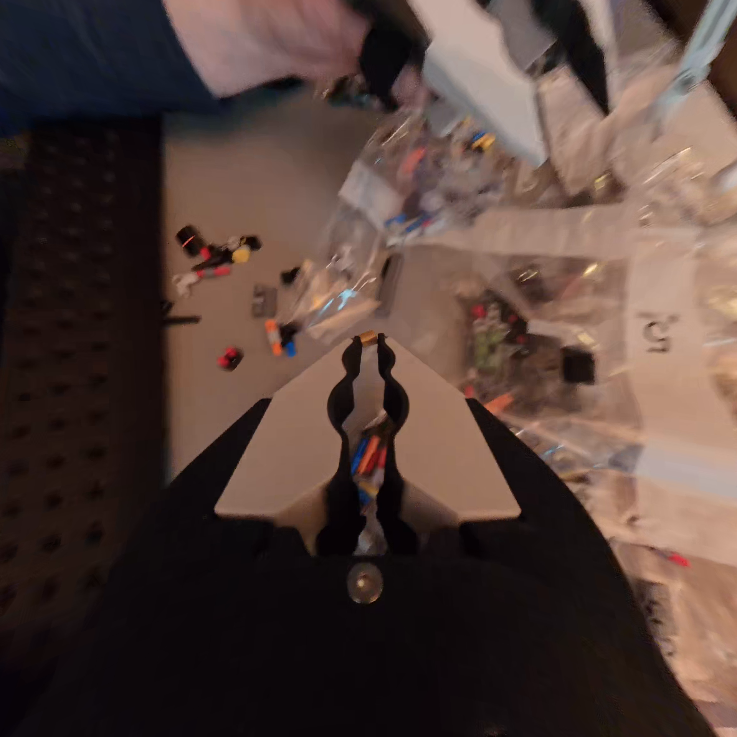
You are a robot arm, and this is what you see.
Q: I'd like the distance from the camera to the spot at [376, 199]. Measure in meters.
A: 0.242 meters
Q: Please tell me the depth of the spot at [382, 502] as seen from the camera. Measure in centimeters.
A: 18.2 centimeters
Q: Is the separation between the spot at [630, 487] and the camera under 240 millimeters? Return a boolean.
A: True
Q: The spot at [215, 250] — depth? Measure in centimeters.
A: 23.4 centimeters
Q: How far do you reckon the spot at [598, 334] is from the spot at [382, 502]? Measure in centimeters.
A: 16.4 centimeters
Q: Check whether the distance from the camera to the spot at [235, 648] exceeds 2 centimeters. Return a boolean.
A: True
